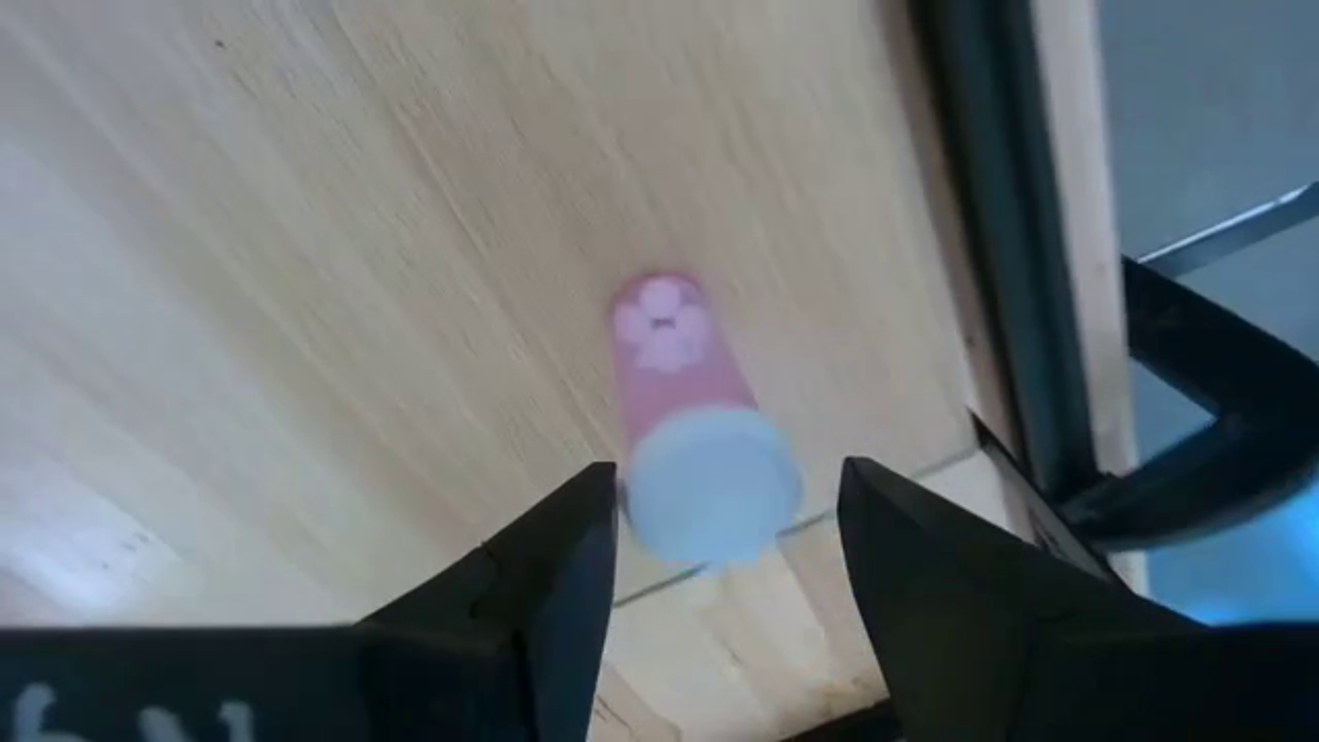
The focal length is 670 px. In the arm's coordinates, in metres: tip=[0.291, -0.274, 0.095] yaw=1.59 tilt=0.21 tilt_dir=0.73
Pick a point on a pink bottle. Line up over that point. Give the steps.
Pink bottle: pixel (691, 421)
Spot straight below the gripper: (728, 488)
Gap right in the image ≈ -0.007 m
Gap up in the image ≈ 0.014 m
Image right, in the arm's axes = (cos(yaw), sin(yaw)) = (cos(1.59), sin(1.59)) = (-0.019, 1.000)
Image up, in the arm's axes = (-sin(yaw), cos(yaw)) = (-1.000, -0.019)
Move = gap right × image right + gap up × image up = -0.007 × (-0.019, 1.000) + 0.014 × (-1.000, -0.019) = (-0.014, -0.007) m
Target = tip + move = (0.291, -0.274) + (-0.014, -0.007) = (0.277, -0.281) m
Distance to move = √((-0.014)² + (-0.007)²) = 0.016 m
Lined up already (within 0.02 m)? 0.016 < 0.02, so yes
